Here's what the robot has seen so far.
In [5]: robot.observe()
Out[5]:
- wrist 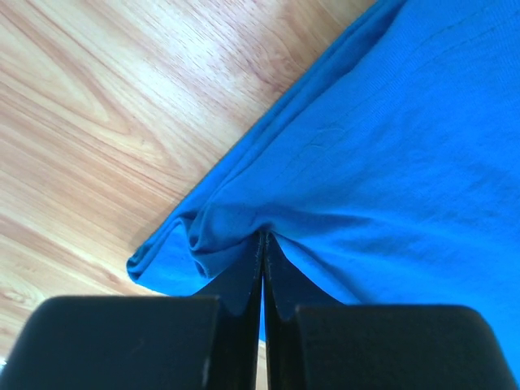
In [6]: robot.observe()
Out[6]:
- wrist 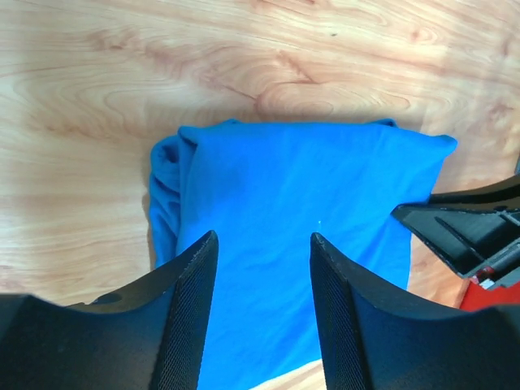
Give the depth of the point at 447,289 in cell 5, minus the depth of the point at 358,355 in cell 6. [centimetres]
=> 8.4
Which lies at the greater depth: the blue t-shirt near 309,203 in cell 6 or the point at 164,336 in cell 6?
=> blue t-shirt near 309,203 in cell 6
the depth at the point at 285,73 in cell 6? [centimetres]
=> 19.0
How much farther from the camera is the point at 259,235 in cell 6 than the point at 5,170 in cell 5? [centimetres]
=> 4.9
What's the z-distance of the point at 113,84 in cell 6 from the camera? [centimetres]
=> 14.4
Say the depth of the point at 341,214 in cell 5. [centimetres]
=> 13.6
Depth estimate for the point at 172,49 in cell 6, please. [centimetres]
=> 15.2
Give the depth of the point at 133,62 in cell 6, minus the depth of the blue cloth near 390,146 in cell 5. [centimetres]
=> 3.2
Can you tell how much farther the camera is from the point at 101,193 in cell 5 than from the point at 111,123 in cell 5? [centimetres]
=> 2.7
